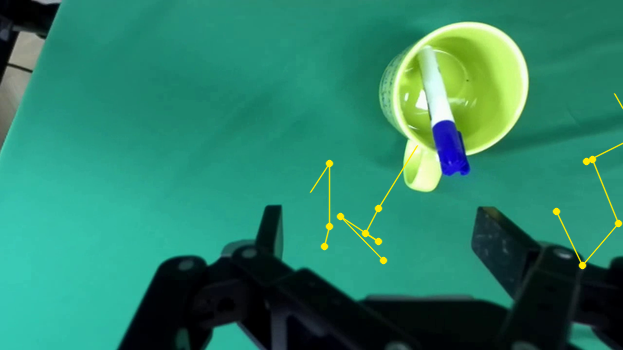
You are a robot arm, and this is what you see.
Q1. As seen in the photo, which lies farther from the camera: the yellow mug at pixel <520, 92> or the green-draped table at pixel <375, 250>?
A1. the green-draped table

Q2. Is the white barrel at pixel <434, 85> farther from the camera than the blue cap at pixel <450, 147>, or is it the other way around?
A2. the white barrel

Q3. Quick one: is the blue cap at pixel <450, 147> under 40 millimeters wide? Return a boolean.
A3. true

